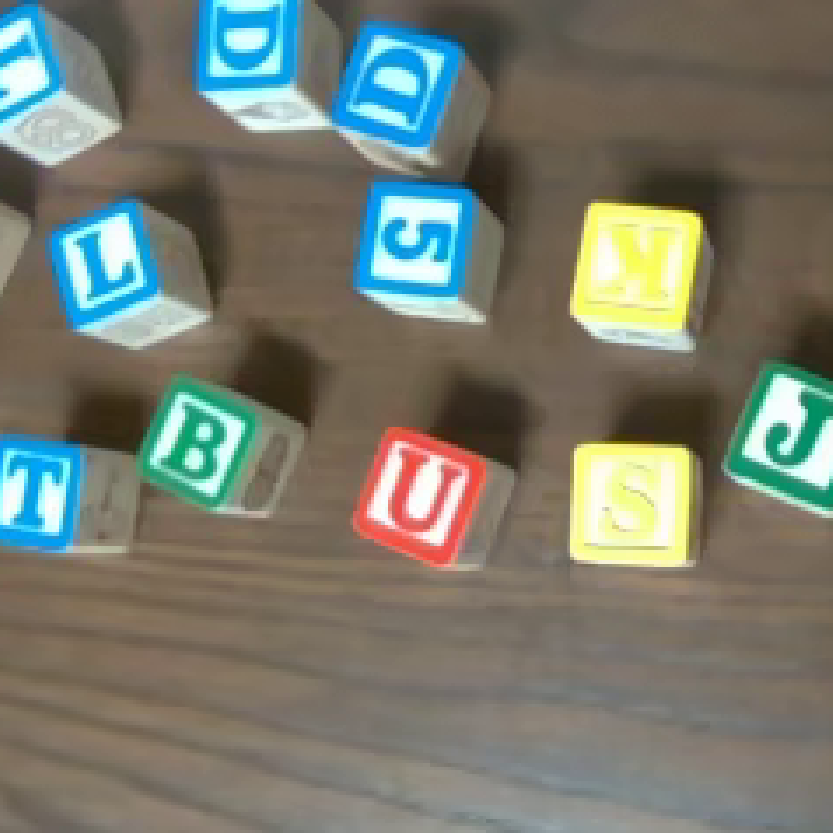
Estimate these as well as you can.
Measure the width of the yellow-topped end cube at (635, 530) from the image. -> That'd be about 3.1 centimeters.
